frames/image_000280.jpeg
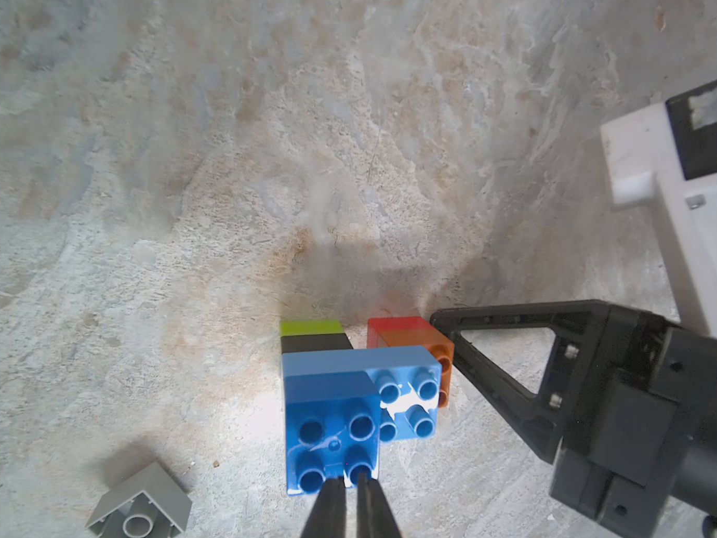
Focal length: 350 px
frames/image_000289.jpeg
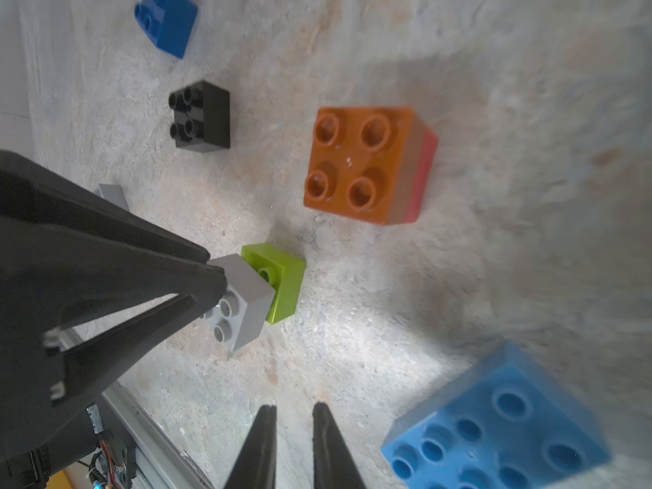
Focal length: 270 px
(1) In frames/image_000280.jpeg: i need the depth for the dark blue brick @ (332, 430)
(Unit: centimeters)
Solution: 11.2
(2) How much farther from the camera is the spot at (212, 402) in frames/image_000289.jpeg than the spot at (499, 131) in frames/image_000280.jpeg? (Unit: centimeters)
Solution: 2.8
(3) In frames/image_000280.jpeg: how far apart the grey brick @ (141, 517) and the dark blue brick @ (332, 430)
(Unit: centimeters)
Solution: 12.0
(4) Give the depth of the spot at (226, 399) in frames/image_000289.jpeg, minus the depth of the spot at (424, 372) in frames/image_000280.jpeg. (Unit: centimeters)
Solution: 7.1
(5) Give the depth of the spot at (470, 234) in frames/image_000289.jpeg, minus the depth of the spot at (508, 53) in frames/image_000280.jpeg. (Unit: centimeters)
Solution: -6.4
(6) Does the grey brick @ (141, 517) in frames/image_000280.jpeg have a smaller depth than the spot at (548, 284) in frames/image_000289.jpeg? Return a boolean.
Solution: false
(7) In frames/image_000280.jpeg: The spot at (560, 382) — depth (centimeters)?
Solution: 14.5
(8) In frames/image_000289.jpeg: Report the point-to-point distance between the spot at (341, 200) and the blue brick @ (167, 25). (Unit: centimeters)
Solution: 18.3
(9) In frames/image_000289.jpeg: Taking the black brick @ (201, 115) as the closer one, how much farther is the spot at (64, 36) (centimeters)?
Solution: 14.5
